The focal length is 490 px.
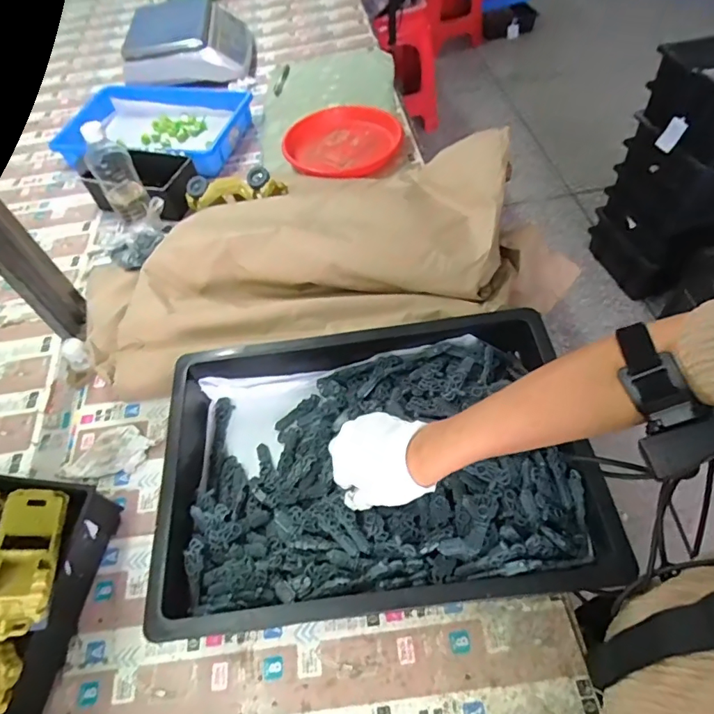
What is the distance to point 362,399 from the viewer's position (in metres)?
0.604

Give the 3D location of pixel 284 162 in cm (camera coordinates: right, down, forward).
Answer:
(-13.5, -36.6, 91.6)

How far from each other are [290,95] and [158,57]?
29.0cm

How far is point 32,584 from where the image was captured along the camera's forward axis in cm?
40.2

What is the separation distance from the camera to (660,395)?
33.6 cm

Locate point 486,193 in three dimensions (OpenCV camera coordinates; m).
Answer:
(0.177, -0.223, 0.663)

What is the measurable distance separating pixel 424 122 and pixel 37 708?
1.900m

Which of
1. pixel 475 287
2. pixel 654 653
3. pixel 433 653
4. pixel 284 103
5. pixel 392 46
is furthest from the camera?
pixel 392 46

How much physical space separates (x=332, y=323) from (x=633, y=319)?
1177mm

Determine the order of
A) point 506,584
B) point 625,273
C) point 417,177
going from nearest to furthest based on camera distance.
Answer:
point 506,584 < point 417,177 < point 625,273

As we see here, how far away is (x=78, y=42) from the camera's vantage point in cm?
129.1

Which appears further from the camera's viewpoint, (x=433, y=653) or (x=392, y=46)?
(x=392, y=46)

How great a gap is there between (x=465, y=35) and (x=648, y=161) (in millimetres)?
1035

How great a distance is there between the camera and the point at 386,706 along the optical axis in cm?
46.2

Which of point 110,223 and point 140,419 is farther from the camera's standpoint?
point 110,223

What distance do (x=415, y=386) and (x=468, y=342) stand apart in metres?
0.091

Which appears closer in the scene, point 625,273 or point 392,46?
point 625,273

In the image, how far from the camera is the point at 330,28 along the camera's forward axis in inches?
45.53

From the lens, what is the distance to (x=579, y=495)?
48.4cm

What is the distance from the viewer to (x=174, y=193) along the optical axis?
87.6 centimetres

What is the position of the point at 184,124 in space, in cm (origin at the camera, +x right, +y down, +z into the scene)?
(-36.1, -48.7, 102.3)

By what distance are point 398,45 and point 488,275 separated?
1307 mm

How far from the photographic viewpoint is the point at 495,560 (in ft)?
1.450
